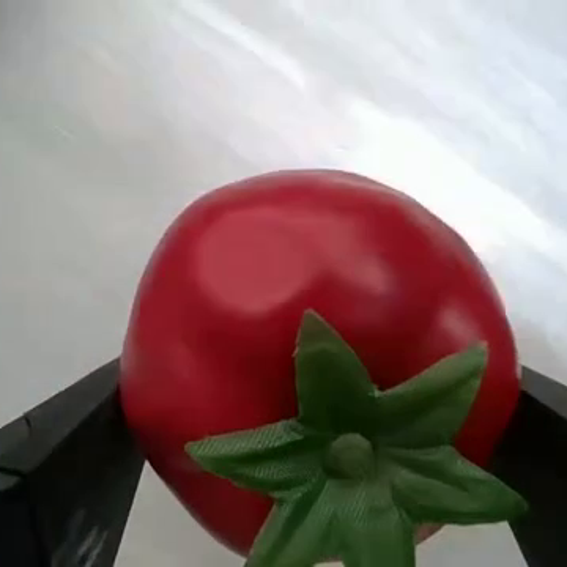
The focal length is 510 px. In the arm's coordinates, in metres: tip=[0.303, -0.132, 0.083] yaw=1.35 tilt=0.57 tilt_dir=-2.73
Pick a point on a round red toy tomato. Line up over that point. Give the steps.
Round red toy tomato: pixel (301, 331)
Spot straight below the gripper: (309, 373)
Error right in the image ≈ 0.009 m
Error up in the image ≈ 0.008 m
Image right, in the arm's axes = (cos(yaw), sin(yaw)) = (cos(1.35), sin(1.35)) = (0.219, 0.976)
Image up, in the arm's axes = (-sin(yaw), cos(yaw)) = (-0.976, 0.219)
Move = error right × image right + error up × image up = 0.009 × (0.219, 0.976) + 0.008 × (-0.976, 0.219) = (-0.006, 0.011) m
New position = tip + move = (0.303, -0.132) + (-0.006, 0.011) = (0.297, -0.121) m
Distance to move = √((-0.006)² + 0.011²) = 0.013 m
Already lined up (within 0.02 m)? 0.013 < 0.02, so yes
